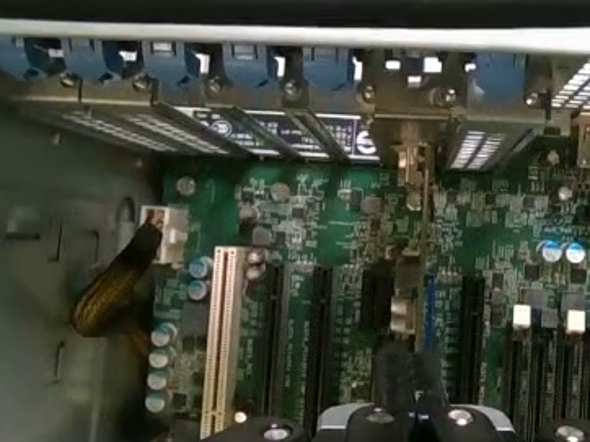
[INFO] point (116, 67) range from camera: 168 millimetres
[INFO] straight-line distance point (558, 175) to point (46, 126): 192 millimetres
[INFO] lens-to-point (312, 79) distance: 158 millimetres
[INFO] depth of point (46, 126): 212 millimetres
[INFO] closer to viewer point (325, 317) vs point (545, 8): point (545, 8)
